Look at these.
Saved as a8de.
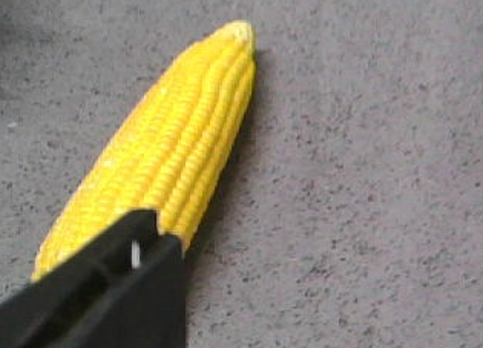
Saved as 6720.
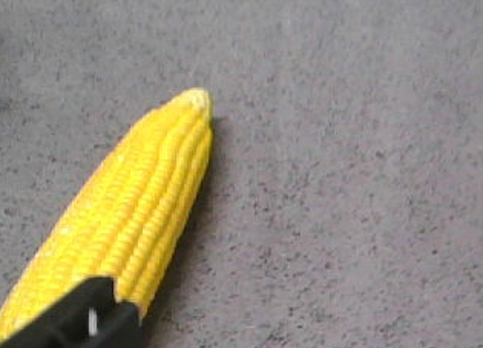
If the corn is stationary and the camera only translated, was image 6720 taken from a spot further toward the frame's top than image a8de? yes
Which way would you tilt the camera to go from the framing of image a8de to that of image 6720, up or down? up
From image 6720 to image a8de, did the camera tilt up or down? down
